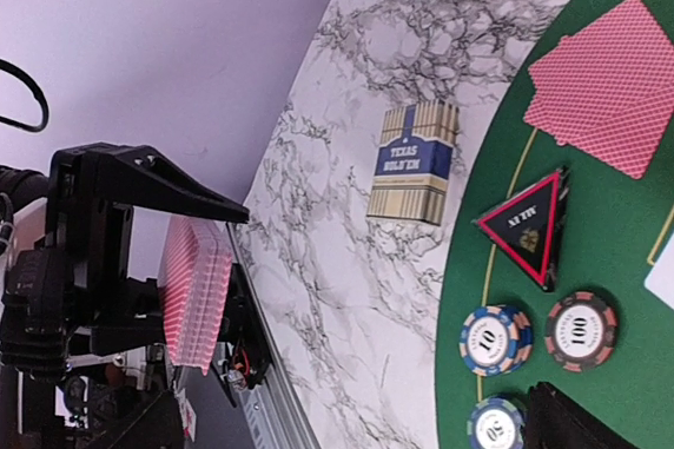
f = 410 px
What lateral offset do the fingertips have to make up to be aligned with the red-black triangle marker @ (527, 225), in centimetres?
9.6 cm to the right
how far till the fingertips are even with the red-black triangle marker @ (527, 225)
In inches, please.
4.8 in
